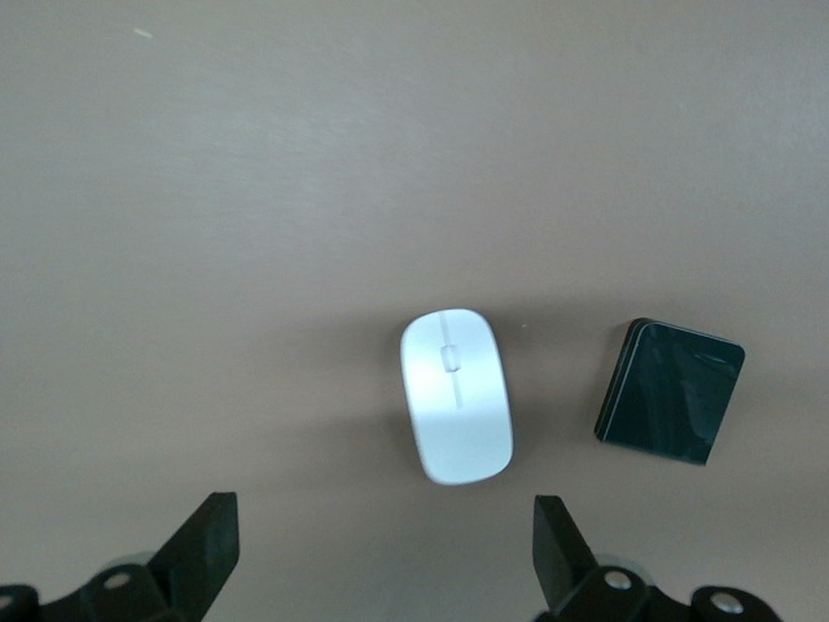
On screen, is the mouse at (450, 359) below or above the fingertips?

above

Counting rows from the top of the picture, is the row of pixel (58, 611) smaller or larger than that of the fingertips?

larger

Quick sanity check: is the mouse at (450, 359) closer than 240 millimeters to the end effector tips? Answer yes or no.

yes

